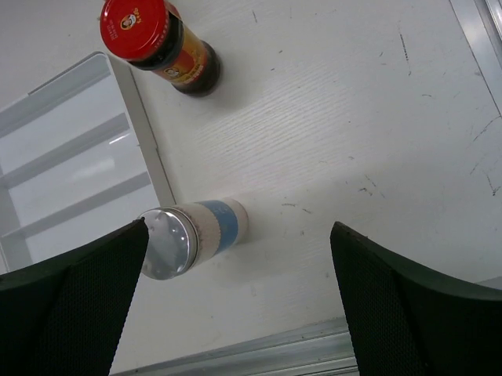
Query: In which direction and by how much should the end effector translate sideways to align with the squat red-lidded jar at [143, 31]? Answer in a sentence.
Result: The left/right displacement of the squat red-lidded jar at [143, 31] relative to the tool tip is 8.6 cm to the left.
Query: Tell me the along-axis distance from the gripper's tips to the squat red-lidded jar at [143, 31]. Answer in a sentence.
Result: In the pointing direction, the distance still to close between the jaws and the squat red-lidded jar at [143, 31] is 18.6 cm.
Query: Is the white tray at [82, 171] on the left or right of the gripper as seen in the photo? Answer in a sentence.
Result: The side of the gripper that the white tray at [82, 171] is on is the left.
Query: Determine the axial distance between the fingertips and the white tray at [82, 171]. Answer in a sentence.
Result: Along the tool axis, the white tray at [82, 171] sits beyond the tool tip by 21.5 cm.
